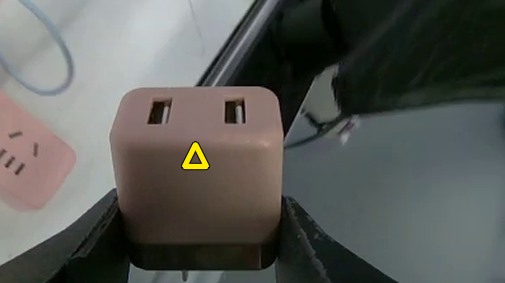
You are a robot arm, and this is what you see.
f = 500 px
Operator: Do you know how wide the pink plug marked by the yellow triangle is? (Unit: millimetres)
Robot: Approx. 39 millimetres.
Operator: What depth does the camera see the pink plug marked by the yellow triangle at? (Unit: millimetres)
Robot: Approx. 113 millimetres.
